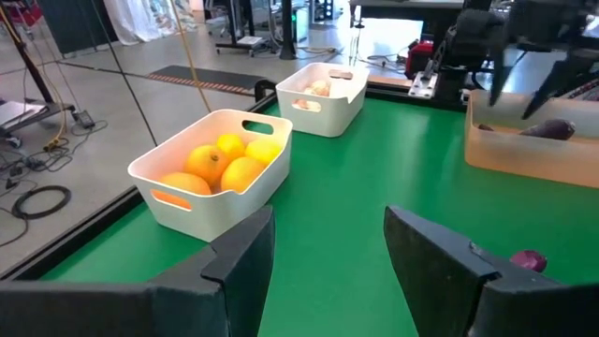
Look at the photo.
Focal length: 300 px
<question>What's the distance from my viewpoint to pixel (313,19)?
a) 0.83 metres b) 1.49 metres c) 2.71 metres d) 4.90 metres</question>
<answer>d</answer>
<question>What's the distance from my viewpoint to pixel (140,59)?
a) 2.07 metres b) 4.29 metres</question>
<answer>b</answer>
<question>What's the distance from my viewpoint to pixel (420,301)?
a) 0.08 metres b) 0.14 metres c) 0.05 metres</question>
<answer>a</answer>
